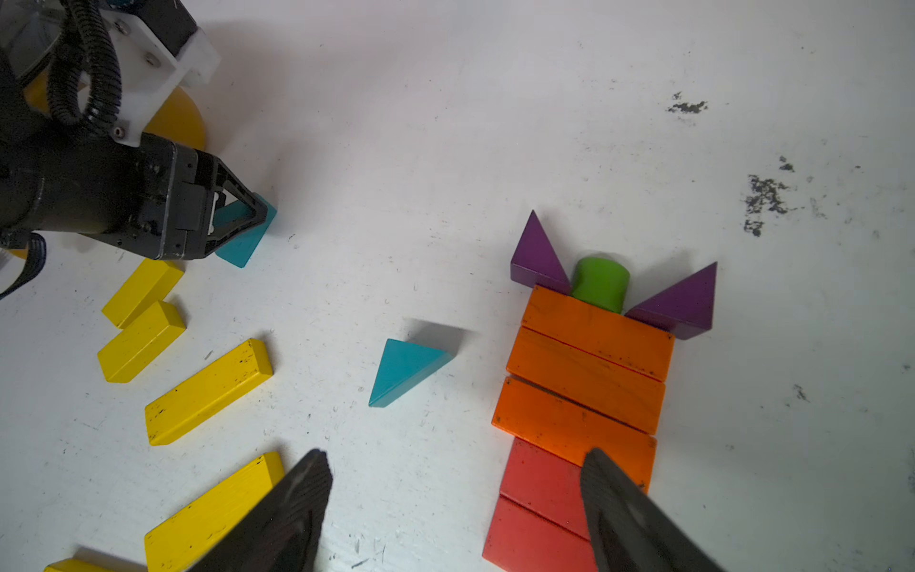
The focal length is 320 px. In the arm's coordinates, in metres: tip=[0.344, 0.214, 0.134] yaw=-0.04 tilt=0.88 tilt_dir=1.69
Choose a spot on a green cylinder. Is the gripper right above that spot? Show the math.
Green cylinder: at (601, 285)
Spot straight below the gripper: (492, 447)
Error right in the image ≈ 0.077 m
Error up in the image ≈ 0.093 m
Image right, in the arm's axes = (cos(yaw), sin(yaw)) = (cos(-0.04), sin(-0.04)) = (0.999, -0.040)
Image up, in the arm's axes = (-sin(yaw), cos(yaw)) = (0.040, 0.999)
Move = error right × image right + error up × image up = 0.077 × (0.999, -0.040) + 0.093 × (0.040, 0.999) = (0.081, 0.090) m
Goal = tip + move = (0.344, 0.214) + (0.081, 0.090) = (0.425, 0.304) m
Length of the move = √(0.081² + 0.090²) = 0.121 m
Lined up (within 0.02 m)? 0.121 ≥ 0.02, so no
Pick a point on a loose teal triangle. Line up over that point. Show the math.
Loose teal triangle: at (403, 368)
Spot straight below the gripper: (492, 447)
Error right in the image ≈ -0.052 m
Error up in the image ≈ 0.043 m
Image right, in the arm's axes = (cos(yaw), sin(yaw)) = (cos(-0.04), sin(-0.04)) = (0.999, -0.040)
Image up, in the arm's axes = (-sin(yaw), cos(yaw)) = (0.040, 0.999)
Move = error right × image right + error up × image up = -0.052 × (0.999, -0.040) + 0.043 × (0.040, 0.999) = (-0.050, 0.045) m
Goal = tip + move = (0.344, 0.214) + (-0.050, 0.045) = (0.294, 0.259) m
Length of the move = √((-0.050)² + 0.045²) = 0.067 m
Lined up before the move (within 0.02 m)? 0.067 ≥ 0.02, so no
